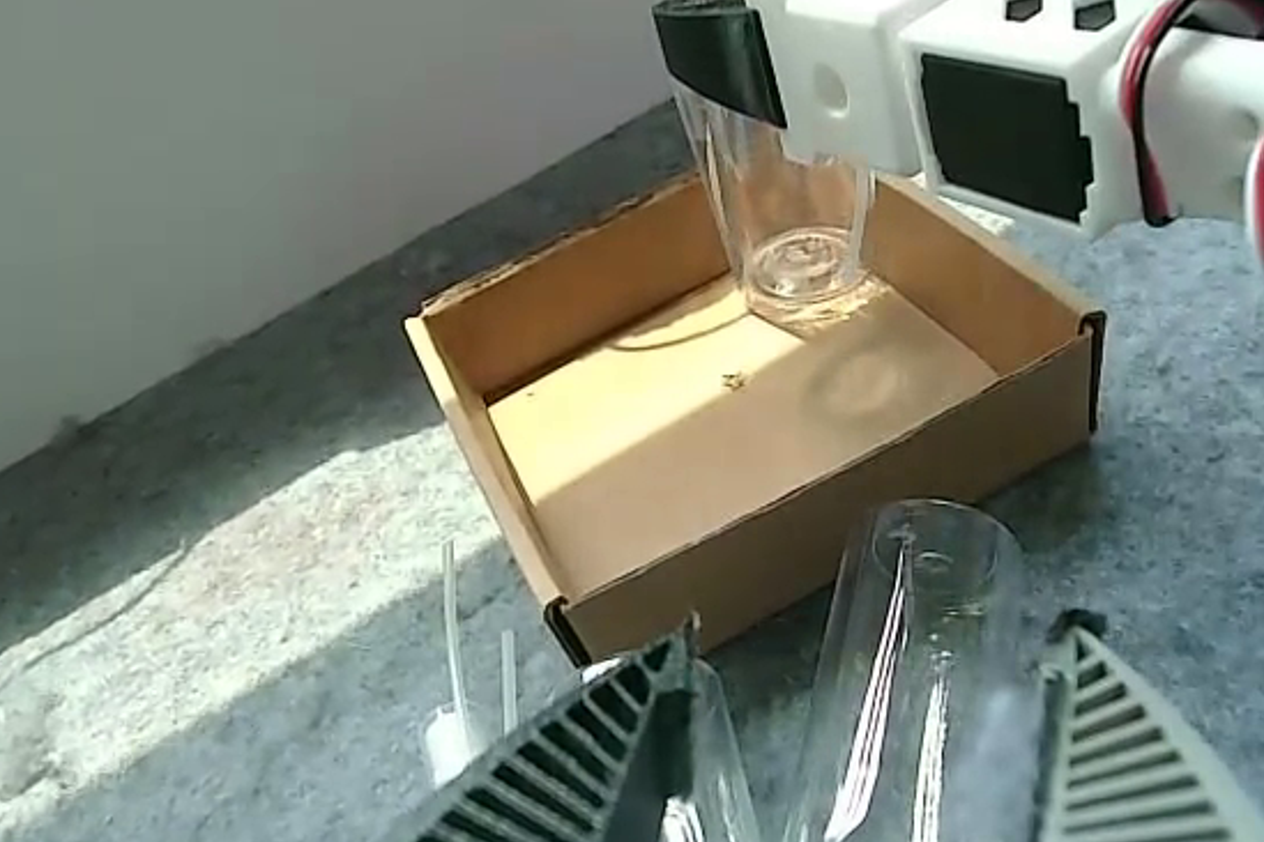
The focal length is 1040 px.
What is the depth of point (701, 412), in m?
0.327
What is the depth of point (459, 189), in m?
0.456
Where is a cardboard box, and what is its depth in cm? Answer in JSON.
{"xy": [678, 452], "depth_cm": 31.8}
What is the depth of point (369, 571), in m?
0.320
